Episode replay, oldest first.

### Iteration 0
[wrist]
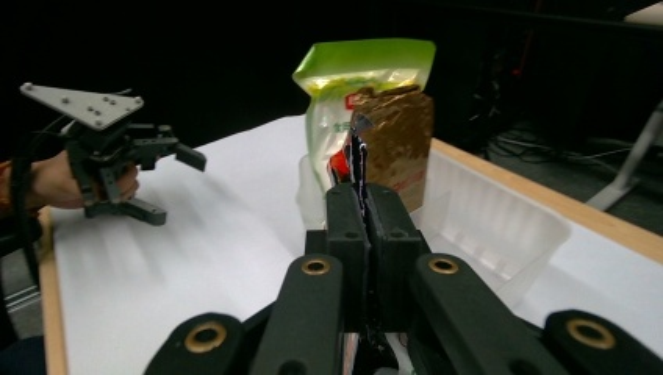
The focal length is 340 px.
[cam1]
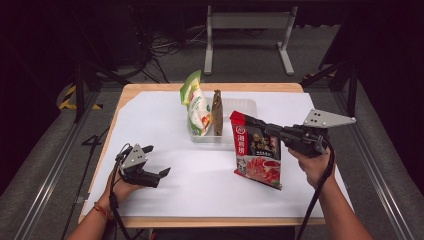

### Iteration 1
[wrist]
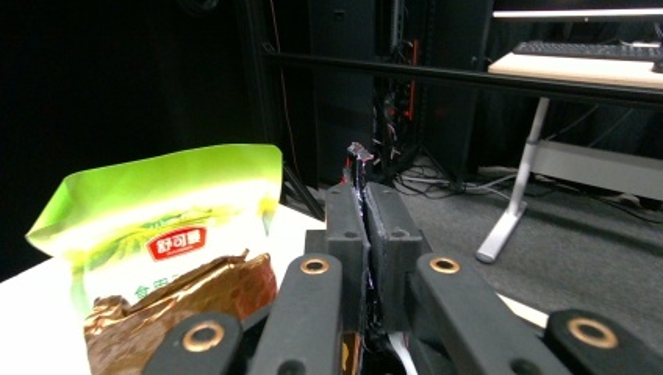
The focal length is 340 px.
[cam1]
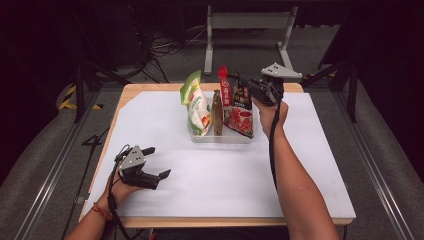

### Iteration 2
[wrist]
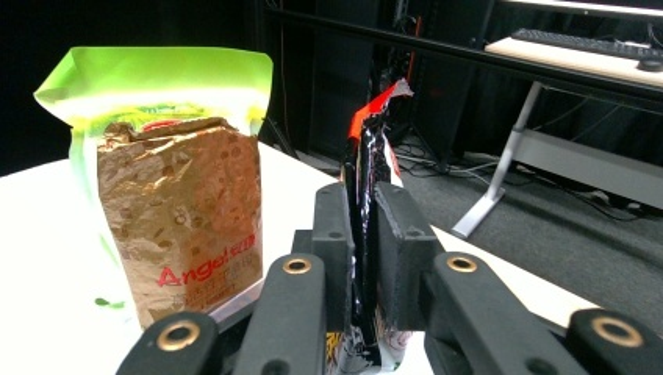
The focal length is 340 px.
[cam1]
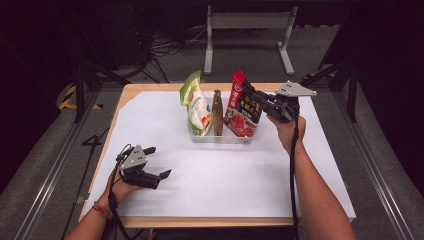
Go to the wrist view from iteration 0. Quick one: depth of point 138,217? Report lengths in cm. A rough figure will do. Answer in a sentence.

From the lens, point 138,217 is about 35 cm away.

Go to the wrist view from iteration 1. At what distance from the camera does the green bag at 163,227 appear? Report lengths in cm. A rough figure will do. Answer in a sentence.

Relative to the camera, the green bag at 163,227 sits at a depth of 22 cm.

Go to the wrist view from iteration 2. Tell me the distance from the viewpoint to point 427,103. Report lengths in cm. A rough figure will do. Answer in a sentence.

Point 427,103 appears at a camera distance of 185 cm.

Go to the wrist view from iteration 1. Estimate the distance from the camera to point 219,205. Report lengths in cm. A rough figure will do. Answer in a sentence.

The camera's distance to point 219,205 comes out to 25 cm.

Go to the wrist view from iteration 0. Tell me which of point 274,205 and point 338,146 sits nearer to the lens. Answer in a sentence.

Of the two, point 274,205 and point 338,146, the one nearest the camera is point 338,146.

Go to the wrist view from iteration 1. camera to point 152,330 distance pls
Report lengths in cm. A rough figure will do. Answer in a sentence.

The camera sees point 152,330 at a depth of 14 cm.

